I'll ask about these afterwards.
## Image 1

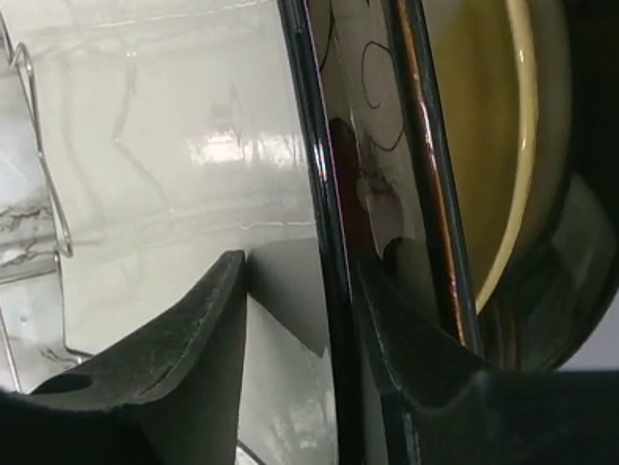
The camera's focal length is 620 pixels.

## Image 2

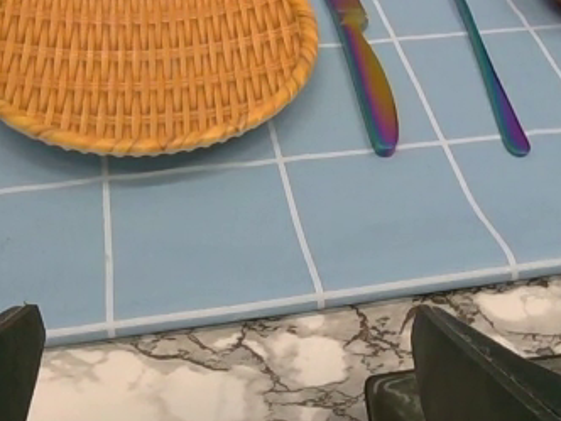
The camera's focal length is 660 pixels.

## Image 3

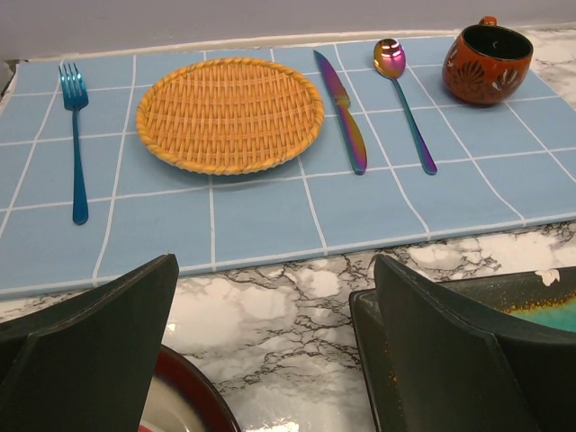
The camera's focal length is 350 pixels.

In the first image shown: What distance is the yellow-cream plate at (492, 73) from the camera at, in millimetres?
152

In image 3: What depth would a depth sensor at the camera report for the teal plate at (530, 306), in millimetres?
225

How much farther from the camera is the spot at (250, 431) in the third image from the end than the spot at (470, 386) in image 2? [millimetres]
49

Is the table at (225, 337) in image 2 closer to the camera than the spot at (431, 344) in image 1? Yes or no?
No.

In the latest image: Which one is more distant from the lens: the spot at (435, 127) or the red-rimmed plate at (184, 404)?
spot at (435, 127)

